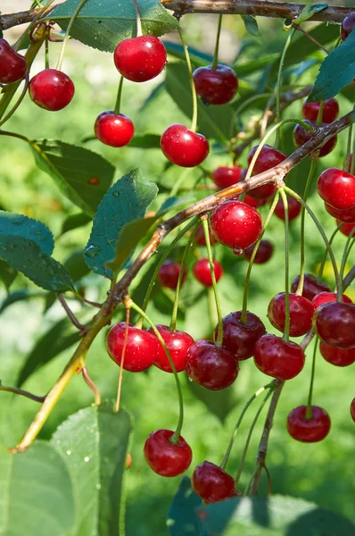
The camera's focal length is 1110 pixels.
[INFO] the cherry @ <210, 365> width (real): 21 mm
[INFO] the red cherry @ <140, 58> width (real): 21 mm
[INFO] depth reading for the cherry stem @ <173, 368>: 406 mm
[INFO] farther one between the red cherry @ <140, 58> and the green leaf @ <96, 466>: The red cherry
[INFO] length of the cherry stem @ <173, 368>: 57 mm
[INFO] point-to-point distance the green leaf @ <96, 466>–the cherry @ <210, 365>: 69 mm
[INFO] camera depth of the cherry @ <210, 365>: 424 mm
